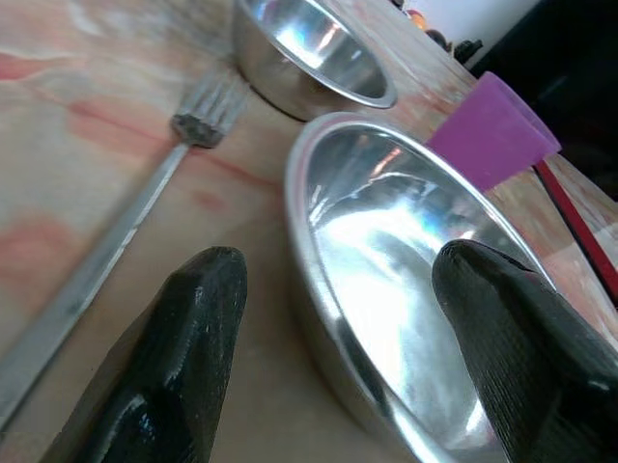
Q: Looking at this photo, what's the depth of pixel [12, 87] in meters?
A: 0.133m
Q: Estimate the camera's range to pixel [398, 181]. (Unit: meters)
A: 0.201m
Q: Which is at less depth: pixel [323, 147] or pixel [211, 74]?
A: Pixel [323, 147]
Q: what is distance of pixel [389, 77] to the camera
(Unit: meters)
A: 0.258m
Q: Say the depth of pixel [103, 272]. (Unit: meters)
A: 0.112m
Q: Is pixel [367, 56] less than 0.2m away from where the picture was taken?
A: No
